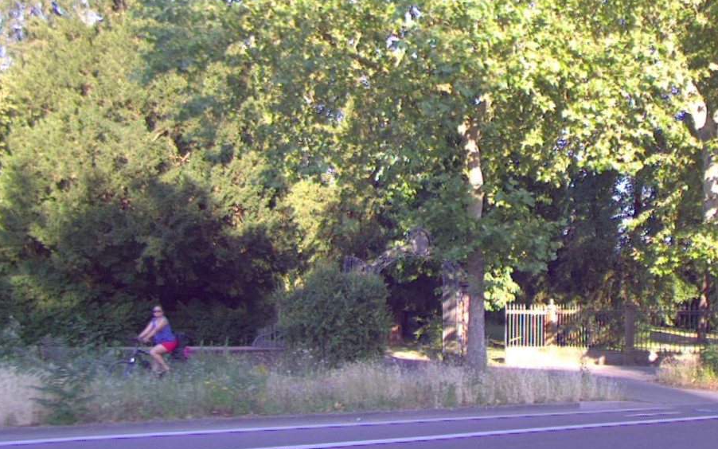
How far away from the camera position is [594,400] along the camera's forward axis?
47.7 ft

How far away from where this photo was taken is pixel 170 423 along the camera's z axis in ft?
34.8

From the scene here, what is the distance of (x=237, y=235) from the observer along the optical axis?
2874 cm

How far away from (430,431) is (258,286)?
2460 cm

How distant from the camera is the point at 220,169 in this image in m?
28.9

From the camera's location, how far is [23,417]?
1000 centimetres

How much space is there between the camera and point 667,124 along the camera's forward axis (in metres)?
13.7

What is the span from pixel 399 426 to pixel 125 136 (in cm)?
2029

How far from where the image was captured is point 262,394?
12.5 meters

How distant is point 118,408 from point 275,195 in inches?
947

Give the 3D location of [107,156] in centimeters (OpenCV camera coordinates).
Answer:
(-864, -221, 2789)

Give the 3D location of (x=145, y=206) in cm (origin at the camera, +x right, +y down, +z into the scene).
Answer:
(-721, -53, 2713)

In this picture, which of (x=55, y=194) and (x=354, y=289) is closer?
(x=354, y=289)

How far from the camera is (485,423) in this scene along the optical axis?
11.0m

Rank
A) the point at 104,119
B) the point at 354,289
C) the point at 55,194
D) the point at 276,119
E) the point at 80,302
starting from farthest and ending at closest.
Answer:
the point at 104,119
the point at 80,302
the point at 55,194
the point at 354,289
the point at 276,119

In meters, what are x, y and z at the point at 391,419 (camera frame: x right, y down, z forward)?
(0.47, 2.72, 11.19)

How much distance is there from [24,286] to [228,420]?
19.6 m

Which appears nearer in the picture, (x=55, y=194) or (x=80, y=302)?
(x=55, y=194)

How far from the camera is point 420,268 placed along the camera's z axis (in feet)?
155

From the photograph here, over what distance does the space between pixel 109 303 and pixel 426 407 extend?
20231 millimetres

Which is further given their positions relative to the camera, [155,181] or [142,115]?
[142,115]

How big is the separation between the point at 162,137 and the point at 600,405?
19.2 m

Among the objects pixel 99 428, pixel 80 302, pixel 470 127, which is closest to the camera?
pixel 99 428
